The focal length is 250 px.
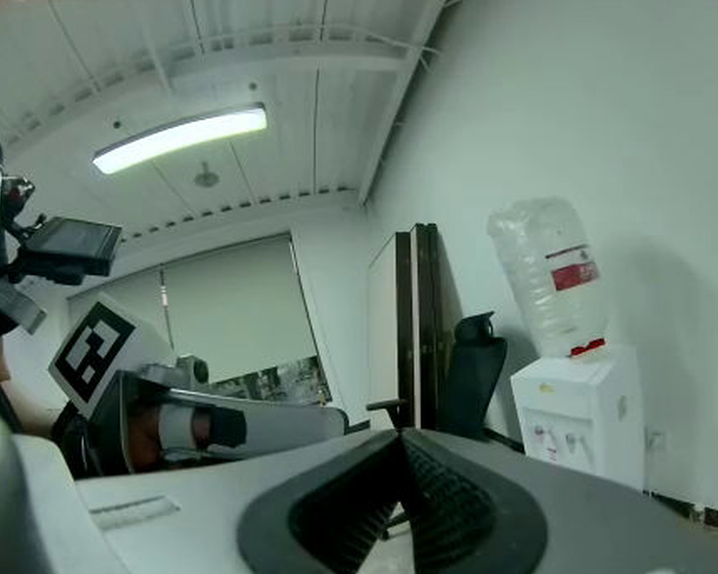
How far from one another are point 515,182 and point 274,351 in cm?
263.1

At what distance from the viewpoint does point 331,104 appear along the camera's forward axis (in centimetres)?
173.9

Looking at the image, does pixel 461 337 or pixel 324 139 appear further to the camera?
pixel 324 139

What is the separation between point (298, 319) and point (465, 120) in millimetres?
2380

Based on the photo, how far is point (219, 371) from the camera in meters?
2.559

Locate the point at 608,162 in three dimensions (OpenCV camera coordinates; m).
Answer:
(0.792, -0.444, 0.546)

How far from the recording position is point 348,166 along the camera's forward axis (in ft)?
8.300

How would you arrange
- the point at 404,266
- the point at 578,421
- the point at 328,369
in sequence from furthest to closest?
1. the point at 328,369
2. the point at 404,266
3. the point at 578,421

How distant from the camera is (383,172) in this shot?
242.0 centimetres

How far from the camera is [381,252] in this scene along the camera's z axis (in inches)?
82.31

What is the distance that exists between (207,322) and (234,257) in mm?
766

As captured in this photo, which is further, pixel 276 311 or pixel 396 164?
pixel 276 311

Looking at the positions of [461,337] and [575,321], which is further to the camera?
[461,337]

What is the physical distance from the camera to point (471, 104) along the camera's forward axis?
3.669 ft

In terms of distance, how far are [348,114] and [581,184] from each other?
180.2 centimetres

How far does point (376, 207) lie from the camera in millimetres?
2734

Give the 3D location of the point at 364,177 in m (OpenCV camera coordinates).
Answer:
(0.036, -1.122, 2.525)

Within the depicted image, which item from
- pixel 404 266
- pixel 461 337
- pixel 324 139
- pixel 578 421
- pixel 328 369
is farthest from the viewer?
pixel 328 369

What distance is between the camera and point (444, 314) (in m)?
1.721

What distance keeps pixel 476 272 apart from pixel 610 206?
835mm

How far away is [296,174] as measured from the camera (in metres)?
2.474

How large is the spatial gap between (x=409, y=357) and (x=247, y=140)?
206.2 cm

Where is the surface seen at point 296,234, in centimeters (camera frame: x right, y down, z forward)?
(-69.9, -58.3, 282.5)
